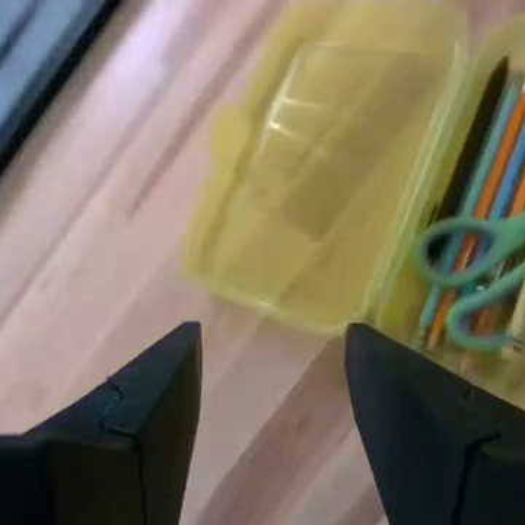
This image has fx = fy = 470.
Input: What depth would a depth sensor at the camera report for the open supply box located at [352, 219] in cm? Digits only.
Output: 31.1
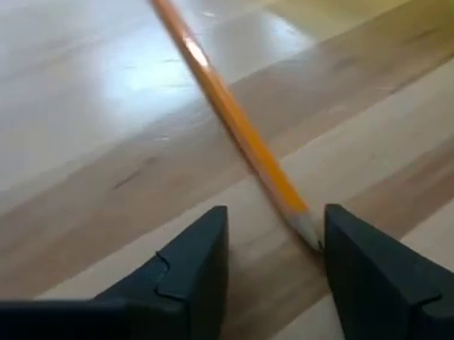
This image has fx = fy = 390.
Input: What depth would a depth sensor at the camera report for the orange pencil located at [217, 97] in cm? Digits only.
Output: 13.2
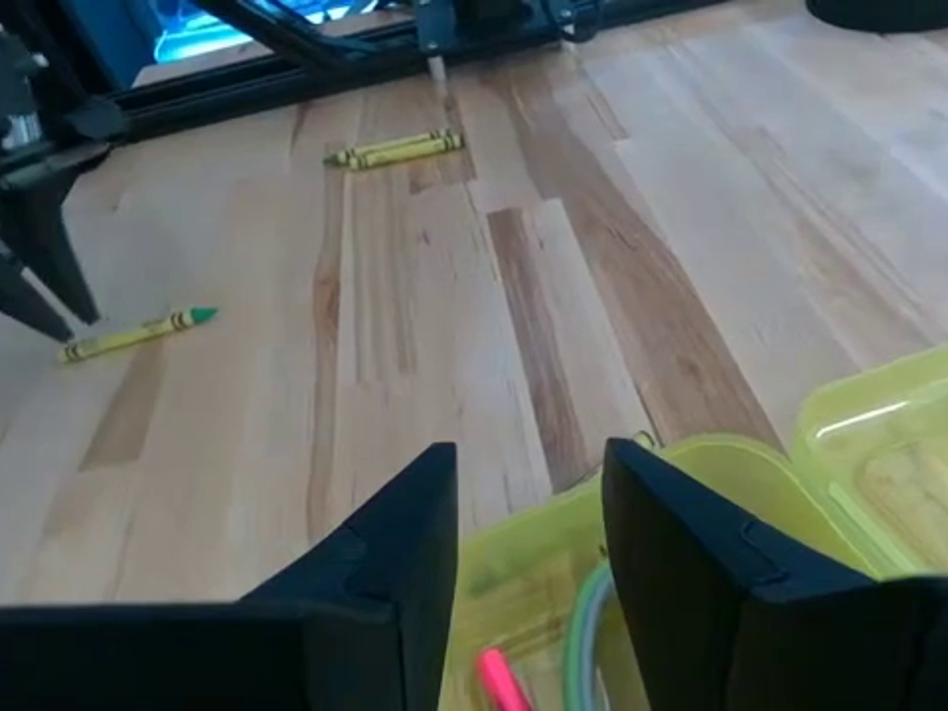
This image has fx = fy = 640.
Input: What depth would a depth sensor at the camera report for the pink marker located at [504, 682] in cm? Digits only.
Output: 19.2
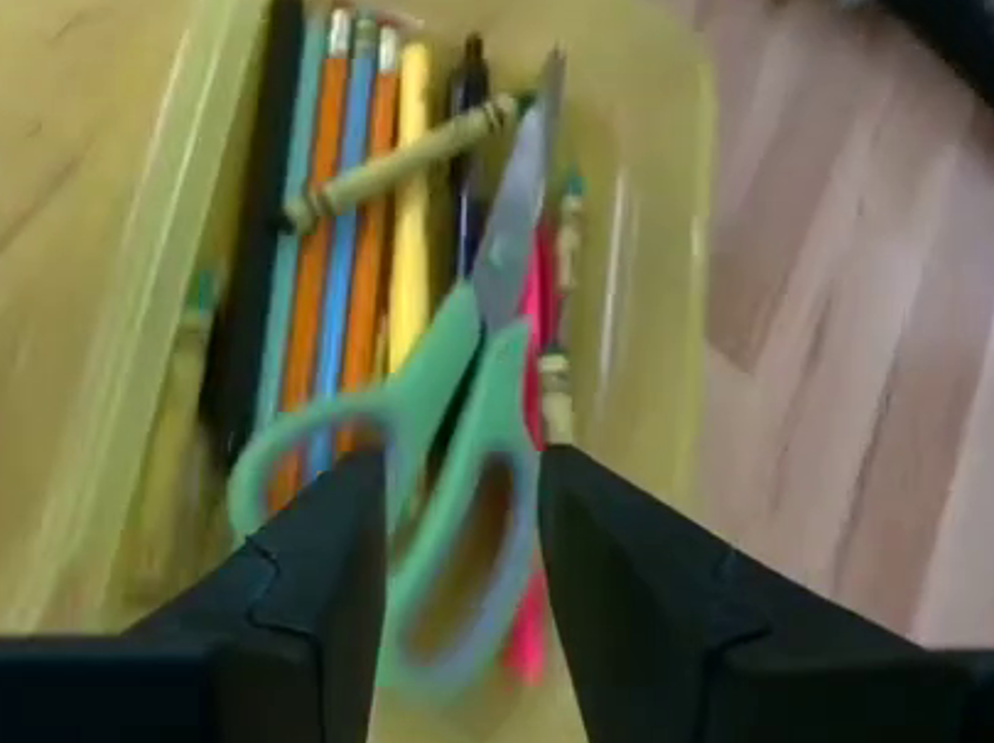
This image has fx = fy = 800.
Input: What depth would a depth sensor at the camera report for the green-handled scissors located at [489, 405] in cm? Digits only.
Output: 20.4
